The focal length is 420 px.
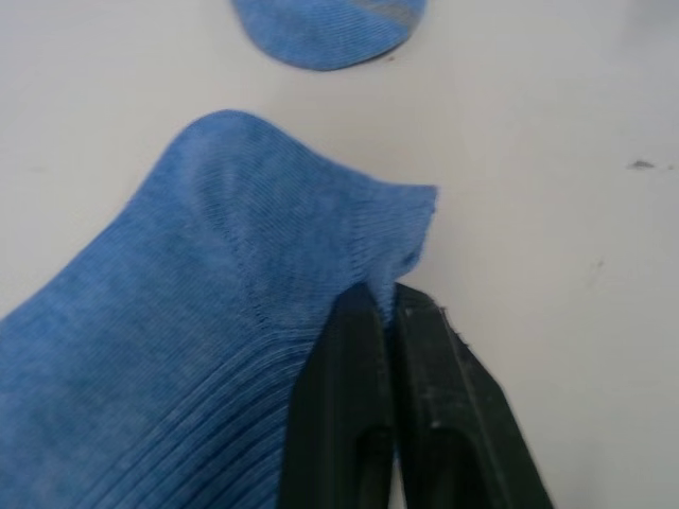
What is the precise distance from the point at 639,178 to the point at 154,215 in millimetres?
156

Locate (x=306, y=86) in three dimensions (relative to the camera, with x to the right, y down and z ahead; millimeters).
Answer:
(-12, -60, 149)

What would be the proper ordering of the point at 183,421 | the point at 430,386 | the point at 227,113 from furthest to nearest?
the point at 227,113 → the point at 183,421 → the point at 430,386

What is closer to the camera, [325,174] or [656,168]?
[325,174]

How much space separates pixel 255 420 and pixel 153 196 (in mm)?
58

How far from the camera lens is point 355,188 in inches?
4.11

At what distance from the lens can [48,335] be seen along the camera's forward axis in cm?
8.7

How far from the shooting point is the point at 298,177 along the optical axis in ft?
0.346

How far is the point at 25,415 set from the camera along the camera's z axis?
0.080 metres

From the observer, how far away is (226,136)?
107 mm

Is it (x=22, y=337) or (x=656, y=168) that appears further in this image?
(x=656, y=168)

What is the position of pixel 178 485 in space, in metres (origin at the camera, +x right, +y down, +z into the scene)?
(-0.030, 0.044, 0.078)

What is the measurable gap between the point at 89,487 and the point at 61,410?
0.052 ft

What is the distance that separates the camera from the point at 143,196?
0.335ft

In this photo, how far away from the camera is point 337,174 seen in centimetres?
10.6

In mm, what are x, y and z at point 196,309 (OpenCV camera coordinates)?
(-32, 12, 92)

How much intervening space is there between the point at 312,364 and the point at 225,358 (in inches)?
1.12

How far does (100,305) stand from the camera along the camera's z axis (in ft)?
0.296

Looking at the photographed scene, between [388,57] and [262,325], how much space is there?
118 millimetres

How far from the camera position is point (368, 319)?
0.074 meters

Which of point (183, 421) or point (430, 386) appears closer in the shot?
point (430, 386)

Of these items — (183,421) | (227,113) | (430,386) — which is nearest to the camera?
(430,386)
